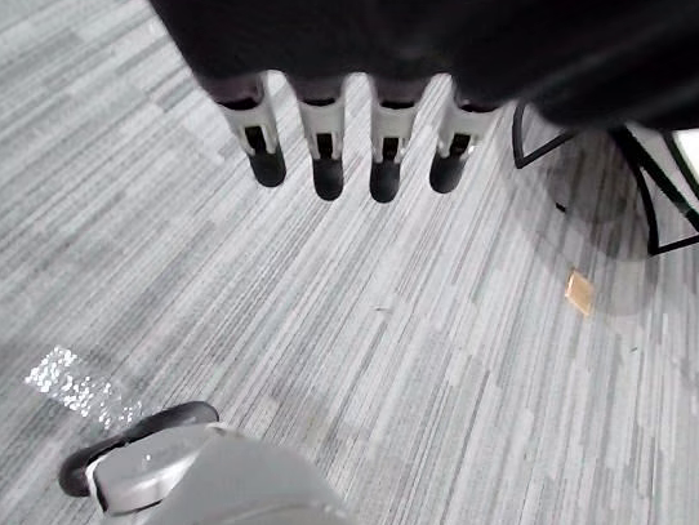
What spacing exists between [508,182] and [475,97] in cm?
120.0

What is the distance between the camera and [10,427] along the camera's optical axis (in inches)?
18.19

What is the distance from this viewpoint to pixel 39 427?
1.549 feet

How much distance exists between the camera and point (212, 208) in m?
0.66

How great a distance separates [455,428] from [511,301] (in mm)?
382

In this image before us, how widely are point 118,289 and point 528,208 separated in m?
1.06

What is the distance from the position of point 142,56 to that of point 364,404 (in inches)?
27.78

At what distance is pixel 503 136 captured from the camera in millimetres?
1218

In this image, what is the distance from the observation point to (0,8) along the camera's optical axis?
62.3 cm

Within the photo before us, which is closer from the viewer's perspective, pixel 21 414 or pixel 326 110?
pixel 326 110

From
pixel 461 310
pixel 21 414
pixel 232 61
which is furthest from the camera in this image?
pixel 461 310

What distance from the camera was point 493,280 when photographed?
0.96 meters

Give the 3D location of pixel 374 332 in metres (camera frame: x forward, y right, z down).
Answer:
(0.719, 0.047, 0.131)

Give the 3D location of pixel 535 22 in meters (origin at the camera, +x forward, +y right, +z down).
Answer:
(0.045, 0.021, -0.027)

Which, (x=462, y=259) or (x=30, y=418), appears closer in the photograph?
(x=30, y=418)

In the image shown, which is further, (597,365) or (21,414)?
(597,365)

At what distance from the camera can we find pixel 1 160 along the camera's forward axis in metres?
0.55

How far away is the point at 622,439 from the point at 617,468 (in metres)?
0.09

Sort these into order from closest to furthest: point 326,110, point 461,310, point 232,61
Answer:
1. point 232,61
2. point 326,110
3. point 461,310

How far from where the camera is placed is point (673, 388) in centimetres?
117.8

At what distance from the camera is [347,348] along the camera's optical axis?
68.0 centimetres

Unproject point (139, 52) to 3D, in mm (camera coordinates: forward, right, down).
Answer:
(705, -355, -355)

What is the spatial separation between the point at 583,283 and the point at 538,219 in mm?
238
